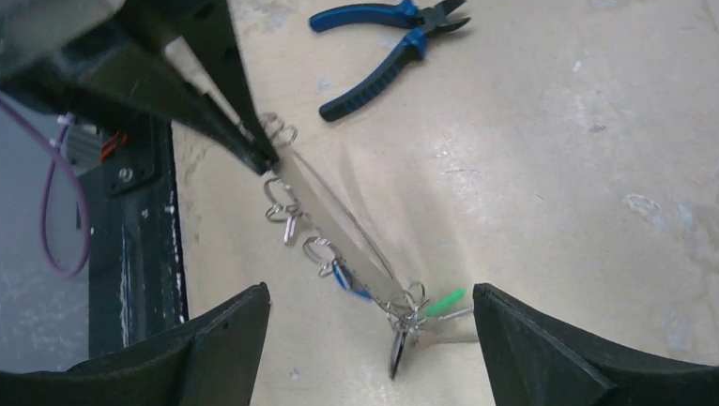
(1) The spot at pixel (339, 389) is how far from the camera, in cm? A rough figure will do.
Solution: I'd say 30 cm.
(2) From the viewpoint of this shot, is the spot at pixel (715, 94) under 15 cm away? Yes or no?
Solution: No
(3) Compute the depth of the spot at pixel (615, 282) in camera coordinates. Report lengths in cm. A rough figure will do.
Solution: Looks like 25 cm.
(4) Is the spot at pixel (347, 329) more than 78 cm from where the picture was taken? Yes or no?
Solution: No
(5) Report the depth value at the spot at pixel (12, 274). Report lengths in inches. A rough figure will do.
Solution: Depth: 19 in.
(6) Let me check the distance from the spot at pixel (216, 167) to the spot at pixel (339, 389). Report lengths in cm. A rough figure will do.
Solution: It's about 24 cm.
